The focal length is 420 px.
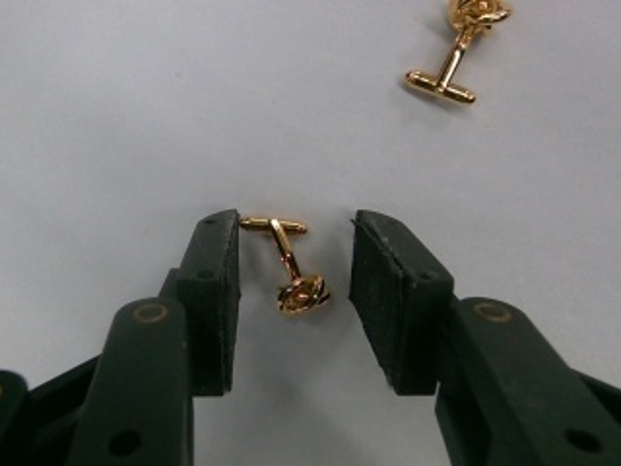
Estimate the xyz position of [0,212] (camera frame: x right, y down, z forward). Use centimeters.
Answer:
(-8.3, -0.6, 10.6)

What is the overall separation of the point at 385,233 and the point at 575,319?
0.065 metres

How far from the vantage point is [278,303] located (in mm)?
109

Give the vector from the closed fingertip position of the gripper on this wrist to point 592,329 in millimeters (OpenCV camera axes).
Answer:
(73, 18, 2)

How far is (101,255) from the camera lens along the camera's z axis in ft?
0.355

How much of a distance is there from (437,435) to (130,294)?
0.294ft

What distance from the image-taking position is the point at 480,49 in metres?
0.109

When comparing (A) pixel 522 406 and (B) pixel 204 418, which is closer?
(A) pixel 522 406

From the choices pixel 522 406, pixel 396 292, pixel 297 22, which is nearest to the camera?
pixel 522 406

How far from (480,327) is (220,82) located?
8.2 cm

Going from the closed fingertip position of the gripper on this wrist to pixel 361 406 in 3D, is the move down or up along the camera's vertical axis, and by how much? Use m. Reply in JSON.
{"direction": "down", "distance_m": 0.040}

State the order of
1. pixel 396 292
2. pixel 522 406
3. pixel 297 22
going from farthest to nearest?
pixel 297 22 → pixel 396 292 → pixel 522 406

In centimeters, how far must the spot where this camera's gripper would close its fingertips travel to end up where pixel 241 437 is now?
5.2

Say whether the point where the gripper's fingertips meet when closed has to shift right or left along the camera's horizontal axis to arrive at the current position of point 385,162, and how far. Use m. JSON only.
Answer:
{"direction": "right", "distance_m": 0.020}

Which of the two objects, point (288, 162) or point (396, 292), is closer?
point (396, 292)

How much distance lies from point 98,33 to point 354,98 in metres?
0.068

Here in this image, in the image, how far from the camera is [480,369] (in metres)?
0.062

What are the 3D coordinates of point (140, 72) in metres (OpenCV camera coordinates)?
(-0.044, -0.042, 0.106)

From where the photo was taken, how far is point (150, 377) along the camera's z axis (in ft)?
0.182

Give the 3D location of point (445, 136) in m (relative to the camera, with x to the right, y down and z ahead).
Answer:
(0.034, -0.024, 0.110)

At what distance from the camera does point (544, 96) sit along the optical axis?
0.362ft

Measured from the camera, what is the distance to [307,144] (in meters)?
0.109

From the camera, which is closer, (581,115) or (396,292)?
(396,292)

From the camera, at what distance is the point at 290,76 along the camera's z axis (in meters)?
0.108

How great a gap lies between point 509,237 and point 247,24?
86mm

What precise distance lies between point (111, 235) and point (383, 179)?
7.3 cm

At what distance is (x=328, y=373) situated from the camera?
0.369ft
